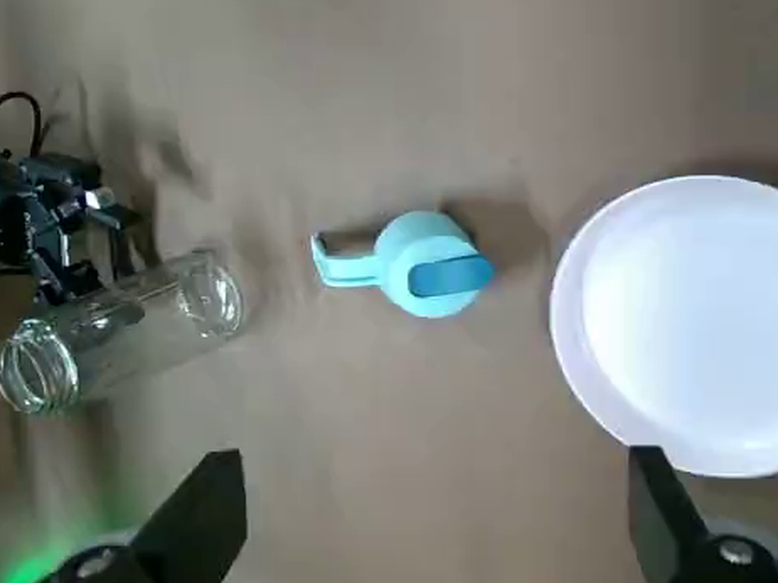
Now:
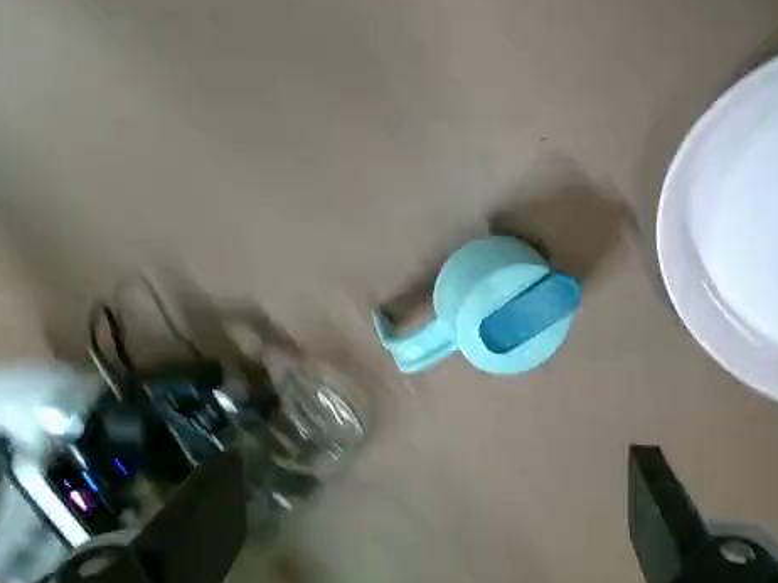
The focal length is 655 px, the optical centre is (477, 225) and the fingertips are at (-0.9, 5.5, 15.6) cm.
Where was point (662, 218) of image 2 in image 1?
[568, 257]
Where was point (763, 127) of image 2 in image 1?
[657, 220]
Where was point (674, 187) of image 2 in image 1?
[584, 238]
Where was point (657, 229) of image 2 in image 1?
[561, 264]
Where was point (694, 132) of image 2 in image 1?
[613, 204]
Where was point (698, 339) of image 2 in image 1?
[557, 353]
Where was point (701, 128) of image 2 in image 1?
[618, 203]
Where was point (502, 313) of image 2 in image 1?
[430, 267]
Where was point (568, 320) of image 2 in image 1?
[474, 294]
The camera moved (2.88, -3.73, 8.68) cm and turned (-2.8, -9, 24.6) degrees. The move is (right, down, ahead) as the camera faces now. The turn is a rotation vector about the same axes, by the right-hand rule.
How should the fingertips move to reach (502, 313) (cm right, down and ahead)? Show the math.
In image 1: (430, 267)
Lens distortion: small
With the camera's turn undone = (430, 267) rotated by (2.8, 9, -24.6) degrees = (545, 230)
Shift in y = 230 - 313 = -83 px
Pixels from centre = 230 - 225 = 5 px
Depth = (focal length * move down - pixels from centre * move ahead) / shift = (655 * (-3.73) - 5 * 8.68) / (-83) = (-2443.15 - 43.4) / (-83) = -2486.55 / (-83) = 30.0 cm
Right of the camera = (x - centre x) * depth / focal length = (502 - 477) * 30.0 / 655 = 1.1 cm
Down from the camera = (y - centre y) * depth / focal length = (313 - 225) * 30.0 / 655 = 4.0 cm
From the fingertips = (right, down, depth) - fingertips = (1.1, 4.0, 30.0) - (-0.9, 5.5, 15.6) = (2.0, -1.5, 14.4) cm
Between the fingers? no
